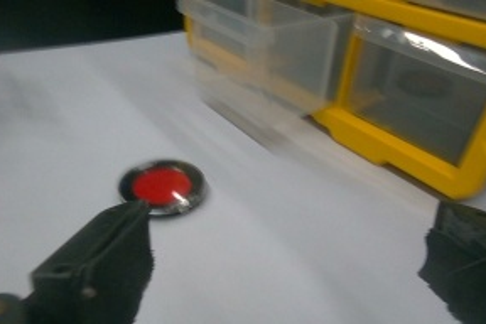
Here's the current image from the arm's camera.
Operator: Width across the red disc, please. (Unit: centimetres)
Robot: 4.2 cm
